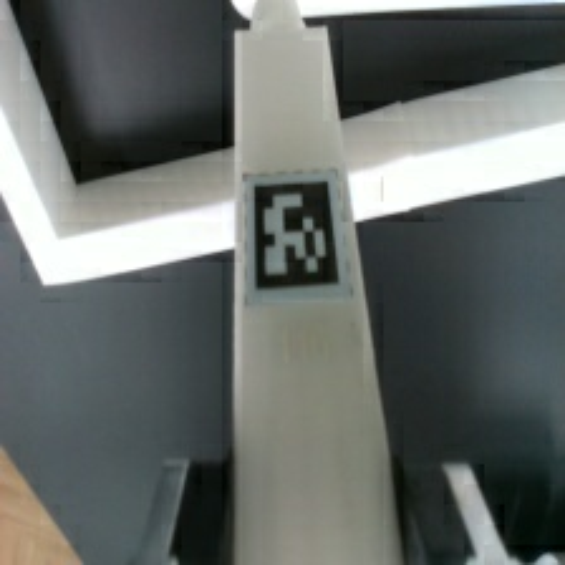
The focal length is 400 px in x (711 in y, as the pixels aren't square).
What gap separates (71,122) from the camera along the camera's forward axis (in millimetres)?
237

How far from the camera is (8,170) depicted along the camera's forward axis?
0.697ft

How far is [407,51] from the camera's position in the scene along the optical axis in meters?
0.221

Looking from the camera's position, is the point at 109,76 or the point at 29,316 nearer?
the point at 109,76

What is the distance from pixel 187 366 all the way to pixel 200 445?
66 mm

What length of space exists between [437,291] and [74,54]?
252mm

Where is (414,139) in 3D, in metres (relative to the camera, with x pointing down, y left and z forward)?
(-0.042, -0.070, 0.218)

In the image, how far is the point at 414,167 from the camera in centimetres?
21.5

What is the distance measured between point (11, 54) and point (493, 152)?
0.253 meters

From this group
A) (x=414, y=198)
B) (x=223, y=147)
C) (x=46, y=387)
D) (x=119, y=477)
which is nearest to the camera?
(x=414, y=198)

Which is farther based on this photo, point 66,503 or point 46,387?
point 66,503

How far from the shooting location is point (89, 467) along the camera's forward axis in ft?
1.279

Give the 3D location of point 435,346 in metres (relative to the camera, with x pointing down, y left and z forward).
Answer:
(0.031, -0.119, 0.320)

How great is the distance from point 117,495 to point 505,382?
1.230ft

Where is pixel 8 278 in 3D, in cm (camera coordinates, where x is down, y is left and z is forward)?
(0.0, 20.0, 28.7)

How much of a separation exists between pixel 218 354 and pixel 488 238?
0.676 feet

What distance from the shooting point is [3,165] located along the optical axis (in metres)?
0.211

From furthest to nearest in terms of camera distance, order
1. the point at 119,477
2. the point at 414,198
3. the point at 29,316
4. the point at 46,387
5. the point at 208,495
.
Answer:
the point at 119,477
the point at 46,387
the point at 29,316
the point at 414,198
the point at 208,495

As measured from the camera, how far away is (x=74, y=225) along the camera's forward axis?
23.6 cm

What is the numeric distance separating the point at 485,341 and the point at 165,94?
0.856 feet

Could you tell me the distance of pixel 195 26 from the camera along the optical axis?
215mm

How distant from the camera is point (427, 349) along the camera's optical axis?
0.322m

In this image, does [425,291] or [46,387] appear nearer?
[425,291]
